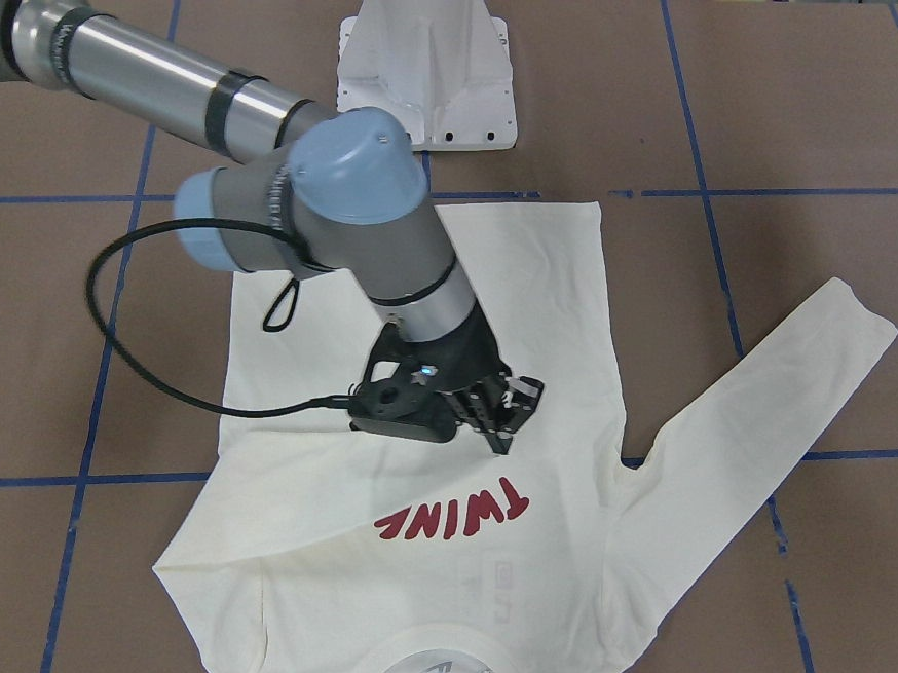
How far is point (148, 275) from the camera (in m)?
0.92
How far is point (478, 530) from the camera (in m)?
0.81
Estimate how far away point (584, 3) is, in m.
1.18
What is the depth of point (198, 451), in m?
0.83
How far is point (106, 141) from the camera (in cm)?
101.3
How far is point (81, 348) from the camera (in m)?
0.88
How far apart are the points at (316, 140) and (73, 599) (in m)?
0.59
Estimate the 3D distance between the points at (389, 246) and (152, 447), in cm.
52.5
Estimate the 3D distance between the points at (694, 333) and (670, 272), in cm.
9.7
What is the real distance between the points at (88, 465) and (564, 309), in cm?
60.3
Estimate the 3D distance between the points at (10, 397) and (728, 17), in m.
1.21
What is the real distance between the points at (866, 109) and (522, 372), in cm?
73.3
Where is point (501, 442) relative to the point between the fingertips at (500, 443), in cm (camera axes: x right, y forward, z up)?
0.0, -1.6, 0.3
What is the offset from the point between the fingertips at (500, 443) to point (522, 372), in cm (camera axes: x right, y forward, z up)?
3.3, 20.9, 6.9
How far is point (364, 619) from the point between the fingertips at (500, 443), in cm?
25.6
